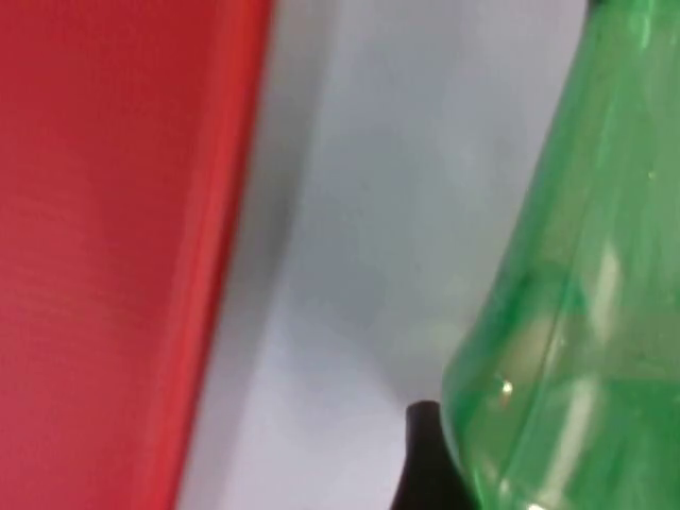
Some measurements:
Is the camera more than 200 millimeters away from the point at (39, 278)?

no

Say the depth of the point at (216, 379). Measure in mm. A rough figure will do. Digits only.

153

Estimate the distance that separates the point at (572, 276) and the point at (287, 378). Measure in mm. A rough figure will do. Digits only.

67

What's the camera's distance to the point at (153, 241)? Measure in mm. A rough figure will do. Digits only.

142

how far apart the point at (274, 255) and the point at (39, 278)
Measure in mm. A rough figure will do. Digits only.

52

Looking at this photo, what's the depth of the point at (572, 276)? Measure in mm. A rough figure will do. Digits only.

124

